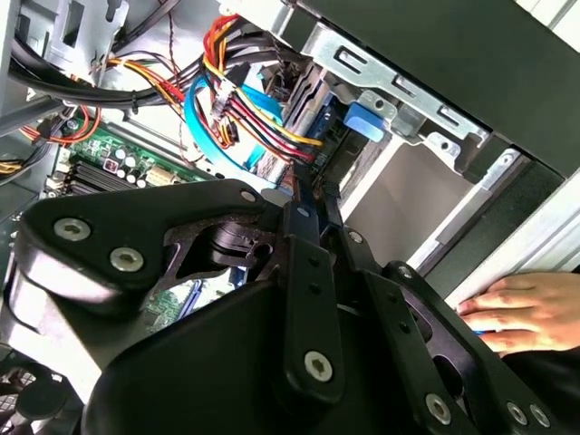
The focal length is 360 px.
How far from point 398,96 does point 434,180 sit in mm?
97

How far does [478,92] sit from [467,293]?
33.6 centimetres

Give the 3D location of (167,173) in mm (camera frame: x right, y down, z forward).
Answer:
(-105, -36, 310)

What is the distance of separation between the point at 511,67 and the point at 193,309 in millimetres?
358

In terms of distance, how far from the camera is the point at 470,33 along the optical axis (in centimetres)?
12.2

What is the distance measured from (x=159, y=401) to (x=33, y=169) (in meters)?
0.35

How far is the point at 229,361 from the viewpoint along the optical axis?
0.07 metres

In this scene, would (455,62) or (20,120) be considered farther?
(20,120)

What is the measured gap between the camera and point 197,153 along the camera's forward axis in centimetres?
30.7

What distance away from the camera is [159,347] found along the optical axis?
0.06 meters

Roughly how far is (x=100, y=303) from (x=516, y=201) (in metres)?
0.16

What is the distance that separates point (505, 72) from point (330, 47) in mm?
64

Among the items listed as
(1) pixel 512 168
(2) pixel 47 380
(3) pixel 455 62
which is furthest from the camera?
(2) pixel 47 380

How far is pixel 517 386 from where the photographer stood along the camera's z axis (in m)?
0.09

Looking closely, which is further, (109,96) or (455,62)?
(109,96)

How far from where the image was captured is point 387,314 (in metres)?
0.09

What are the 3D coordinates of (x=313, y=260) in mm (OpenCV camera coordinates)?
(6, 12, 93)

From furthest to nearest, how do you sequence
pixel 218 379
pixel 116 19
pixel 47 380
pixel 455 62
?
pixel 47 380 → pixel 116 19 → pixel 455 62 → pixel 218 379

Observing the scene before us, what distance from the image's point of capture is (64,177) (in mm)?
296

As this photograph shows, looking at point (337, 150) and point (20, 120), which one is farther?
point (20, 120)

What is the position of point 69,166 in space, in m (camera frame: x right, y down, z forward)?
(-0.179, -0.040, 0.290)

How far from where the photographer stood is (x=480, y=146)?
0.15 meters

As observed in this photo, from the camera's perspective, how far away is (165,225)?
8.2 cm
